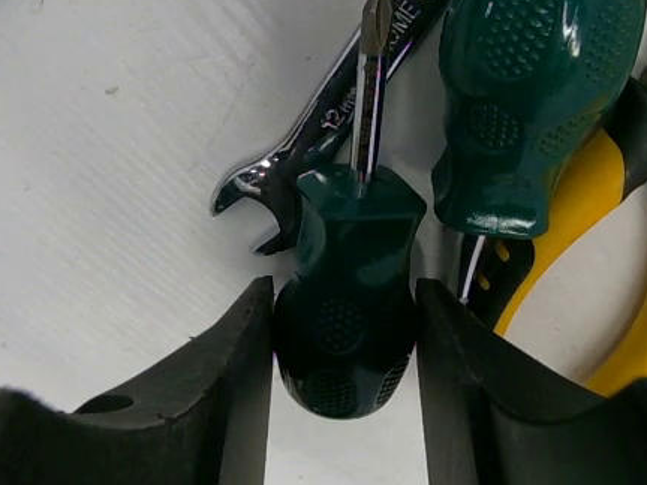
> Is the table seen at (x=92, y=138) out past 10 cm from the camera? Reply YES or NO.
YES
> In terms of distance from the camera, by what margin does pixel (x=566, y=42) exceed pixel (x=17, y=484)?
Close to 5.0 cm.
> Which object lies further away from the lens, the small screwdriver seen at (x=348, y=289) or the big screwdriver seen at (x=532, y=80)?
The small screwdriver is the more distant one.
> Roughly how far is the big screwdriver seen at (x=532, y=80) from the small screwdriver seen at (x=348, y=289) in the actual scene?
About 5.4 cm apart.
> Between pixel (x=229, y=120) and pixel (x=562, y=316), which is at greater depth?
pixel (x=562, y=316)
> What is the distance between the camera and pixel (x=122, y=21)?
Looks like 12.3 cm.
